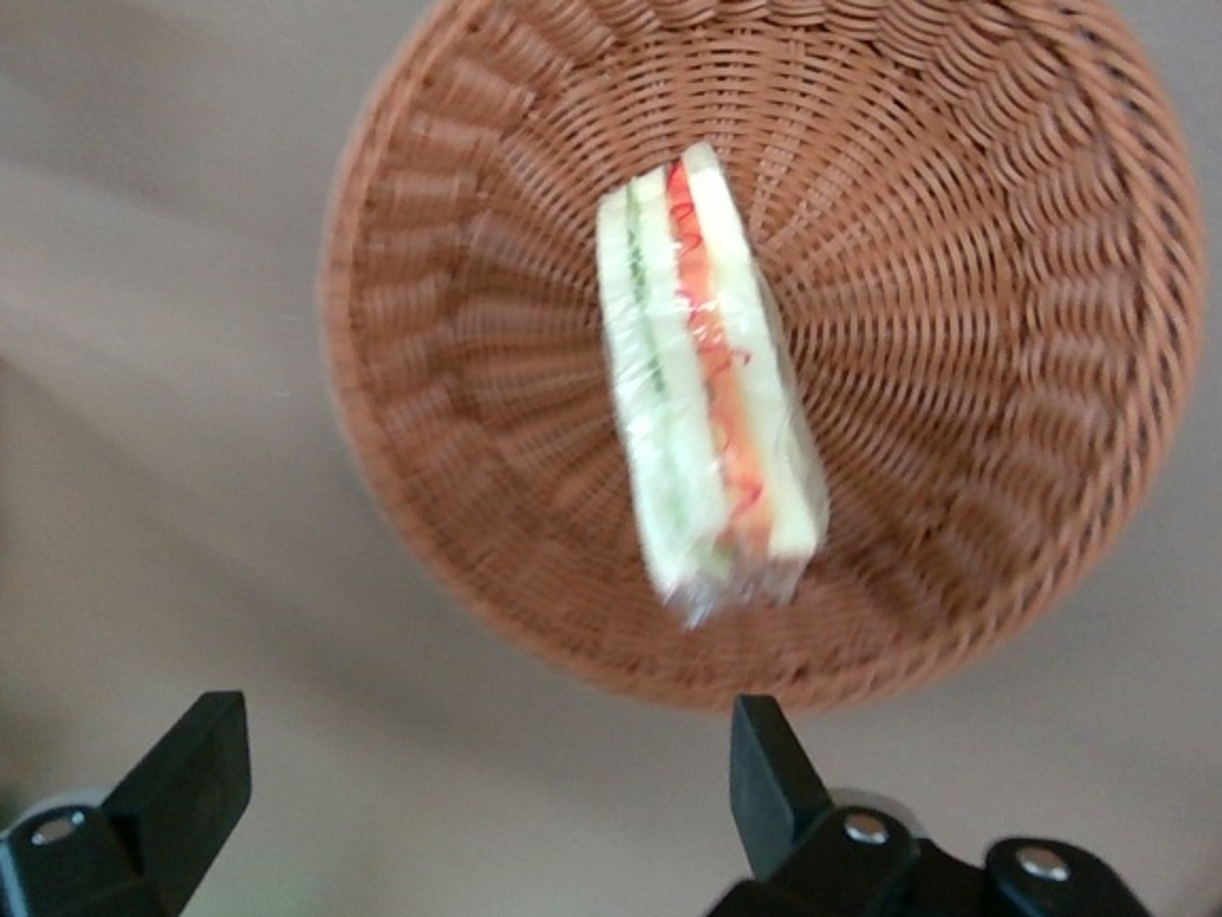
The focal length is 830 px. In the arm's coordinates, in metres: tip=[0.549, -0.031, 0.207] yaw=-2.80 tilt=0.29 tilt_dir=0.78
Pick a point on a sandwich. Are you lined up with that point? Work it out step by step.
Sandwich: pixel (707, 378)
Going straight down, the gripper lands at: (651, 431)
Offset right in the picture: about 0.030 m
Offset up in the picture: about 0.045 m
Picture right, in the arm's axes = (cos(yaw), sin(yaw)) = (cos(-2.80), sin(-2.80)) = (-0.942, -0.335)
Picture up, in the arm's axes = (-sin(yaw), cos(yaw)) = (0.335, -0.942)
Move = offset right * picture right + offset up * picture up = 0.030 * (-0.942, -0.335) + 0.045 * (0.335, -0.942) = (-0.013, -0.052) m
New position = tip + move = (0.549, -0.031) + (-0.013, -0.052) = (0.536, -0.083) m
Length of the move = sqrt((-0.013)^2 + (-0.052)^2) = 0.054 m
Lined up (within 0.02 m)? 0.054 >= 0.02, so no
